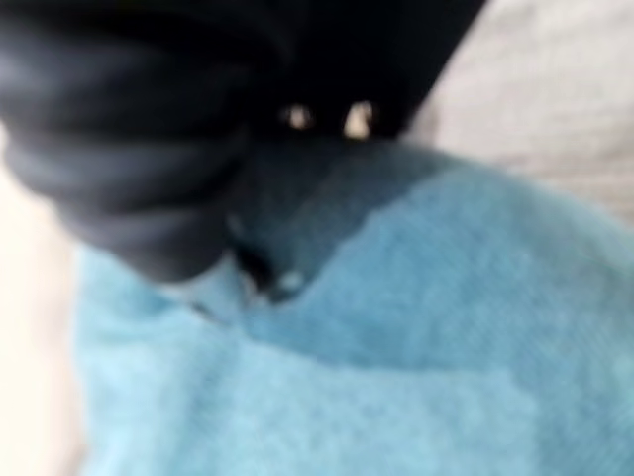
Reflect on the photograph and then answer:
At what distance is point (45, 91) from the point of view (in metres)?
0.07

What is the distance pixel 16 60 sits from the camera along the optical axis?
0.06 meters

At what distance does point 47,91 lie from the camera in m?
0.07
